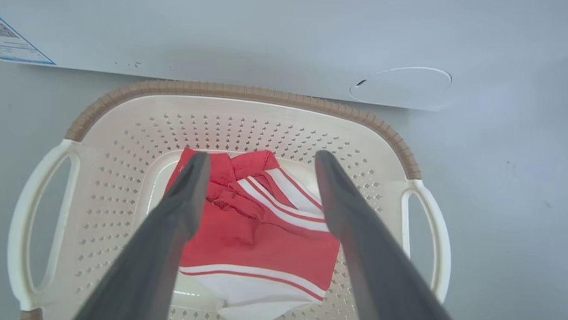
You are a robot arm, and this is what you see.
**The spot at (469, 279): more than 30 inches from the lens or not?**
No

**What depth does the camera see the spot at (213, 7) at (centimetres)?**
20.8 centimetres

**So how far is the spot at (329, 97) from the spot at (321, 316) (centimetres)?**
27.3 centimetres

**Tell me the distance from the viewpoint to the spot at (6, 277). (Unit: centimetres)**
29.1 centimetres

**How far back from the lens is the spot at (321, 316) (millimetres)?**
318 millimetres

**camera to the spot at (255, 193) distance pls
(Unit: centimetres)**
31.1 centimetres

